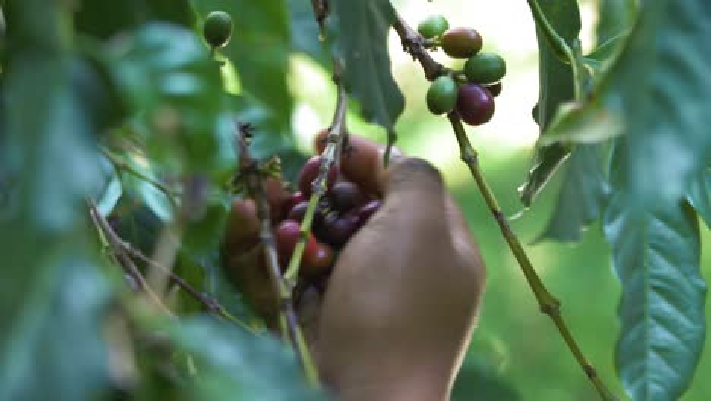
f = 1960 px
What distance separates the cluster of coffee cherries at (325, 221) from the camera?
26.3 in
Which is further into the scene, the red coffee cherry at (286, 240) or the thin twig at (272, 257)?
the red coffee cherry
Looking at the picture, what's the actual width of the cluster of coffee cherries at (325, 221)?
1.4 in
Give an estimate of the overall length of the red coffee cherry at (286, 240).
0.6 in
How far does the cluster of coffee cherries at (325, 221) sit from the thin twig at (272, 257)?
5.4 in
